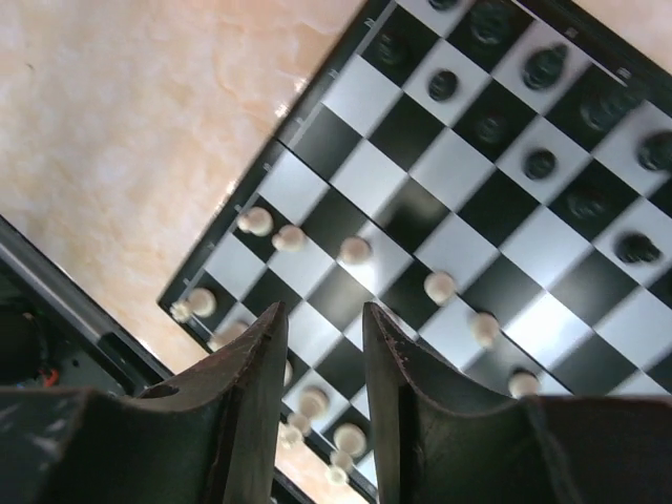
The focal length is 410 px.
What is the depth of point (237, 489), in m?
0.069
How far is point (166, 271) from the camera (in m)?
0.295
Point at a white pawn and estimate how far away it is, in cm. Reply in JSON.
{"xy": [255, 221], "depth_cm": 25.1}
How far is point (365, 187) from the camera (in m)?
0.231
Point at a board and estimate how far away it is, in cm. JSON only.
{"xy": [379, 162], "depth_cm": 22.7}
